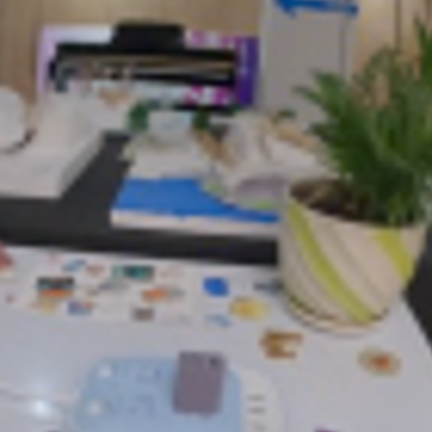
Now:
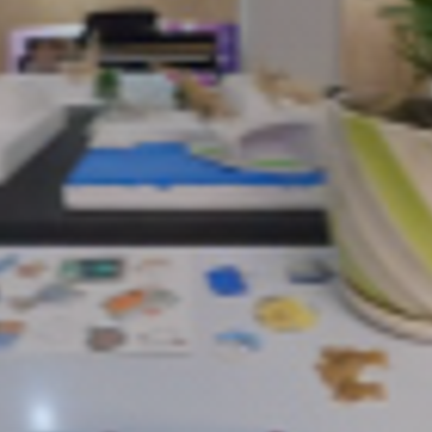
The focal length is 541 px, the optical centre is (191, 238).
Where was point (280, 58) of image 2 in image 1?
[294, 81]
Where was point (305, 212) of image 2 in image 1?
[278, 243]
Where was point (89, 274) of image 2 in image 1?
[131, 275]
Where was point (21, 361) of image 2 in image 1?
[95, 324]
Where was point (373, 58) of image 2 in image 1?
hidden
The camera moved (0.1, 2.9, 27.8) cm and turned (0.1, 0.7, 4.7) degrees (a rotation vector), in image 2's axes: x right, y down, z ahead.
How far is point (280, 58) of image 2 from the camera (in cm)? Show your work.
Same point in image 1: (294, 81)
Lens distortion: too large to triangulate
Depth ≈ 345.5 cm
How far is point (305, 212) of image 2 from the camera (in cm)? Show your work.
Same point in image 1: (278, 243)
Lens distortion: small
With the camera's turn undone = (278, 243) rotated by (-0.1, -0.7, -4.7) degrees = (271, 237)
Shift in x = 271 - 305 = -34 px
Pixels from centre = 271 - 191 = 80 px
Depth = (focal length × move right - pixels from centre × move ahead) / shift = (541 × 0.1 - 80 × 27.8) / (-34) = (54.1 - 2224) / (-34) = -2169.9 / (-34) = 63.8 cm
